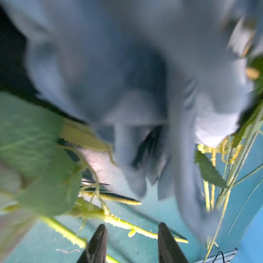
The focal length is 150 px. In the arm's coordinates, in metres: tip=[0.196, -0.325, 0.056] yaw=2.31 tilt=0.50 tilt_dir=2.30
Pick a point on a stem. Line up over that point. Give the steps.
Stem: pixel (125, 224)
Spot straight below the gripper: (108, 183)
Error right in the image ≈ 0.014 m
Error up in the image ≈ -0.059 m
Image right, in the arm's axes = (cos(yaw), sin(yaw)) = (cos(2.31), sin(2.31)) = (-0.674, 0.739)
Image up, in the arm's axes = (-sin(yaw), cos(yaw)) = (-0.739, -0.674)
Move = error right × image right + error up × image up = 0.014 × (-0.674, 0.739) + (-0.059) × (-0.739, -0.674) = (0.034, 0.050) m
Target = tip + move = (0.196, -0.325) + (0.034, 0.050) = (0.230, -0.275) m
Length of the move = √(0.034² + 0.050²) = 0.060 m
Lined up already (within 0.02 m)? 0.060 ≥ 0.02, so no
